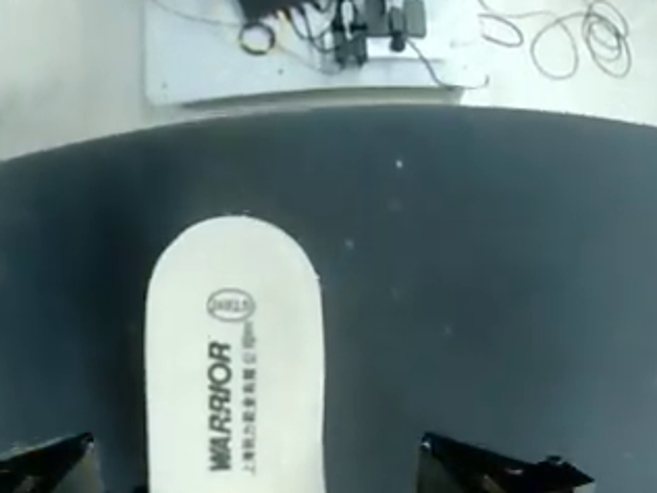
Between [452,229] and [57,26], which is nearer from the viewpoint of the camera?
[452,229]

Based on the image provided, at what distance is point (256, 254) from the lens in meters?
0.155

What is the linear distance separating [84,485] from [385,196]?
0.255 m

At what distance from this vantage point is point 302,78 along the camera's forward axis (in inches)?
36.77

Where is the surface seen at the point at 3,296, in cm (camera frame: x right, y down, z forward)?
(-29.4, 4.0, 31.9)

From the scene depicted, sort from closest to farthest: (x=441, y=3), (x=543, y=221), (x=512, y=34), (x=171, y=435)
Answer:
(x=171, y=435)
(x=543, y=221)
(x=441, y=3)
(x=512, y=34)

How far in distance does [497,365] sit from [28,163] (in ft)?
1.360

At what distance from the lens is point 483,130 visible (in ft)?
0.955

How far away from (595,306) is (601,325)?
0.017m

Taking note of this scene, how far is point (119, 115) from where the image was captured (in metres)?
1.032

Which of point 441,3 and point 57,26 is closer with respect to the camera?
point 441,3

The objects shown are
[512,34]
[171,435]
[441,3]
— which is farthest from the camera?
[512,34]

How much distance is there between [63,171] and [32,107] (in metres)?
1.041

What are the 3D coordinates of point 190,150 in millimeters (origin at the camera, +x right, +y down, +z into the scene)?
(-97, -71, 301)

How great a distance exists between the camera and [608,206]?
0.954 feet

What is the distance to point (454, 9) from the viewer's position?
2.960ft

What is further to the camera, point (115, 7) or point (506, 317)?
point (115, 7)

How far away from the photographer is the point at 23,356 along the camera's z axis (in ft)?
1.060

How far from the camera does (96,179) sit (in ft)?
1.005

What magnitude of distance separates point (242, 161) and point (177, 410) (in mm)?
194

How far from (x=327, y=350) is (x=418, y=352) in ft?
0.218

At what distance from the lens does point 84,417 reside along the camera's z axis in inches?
12.76

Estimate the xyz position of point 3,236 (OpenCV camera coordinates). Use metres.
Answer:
(-0.287, -0.016, 0.314)
